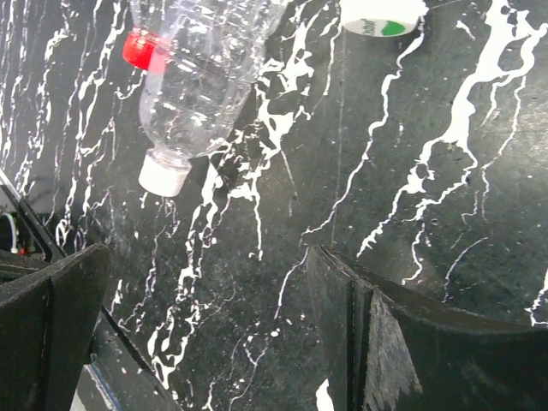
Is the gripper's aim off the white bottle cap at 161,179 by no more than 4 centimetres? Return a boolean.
False
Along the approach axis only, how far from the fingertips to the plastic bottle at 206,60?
12.4 centimetres in the pointing direction.
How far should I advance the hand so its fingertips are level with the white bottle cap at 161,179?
Roughly 9.4 centimetres ahead of the tips.
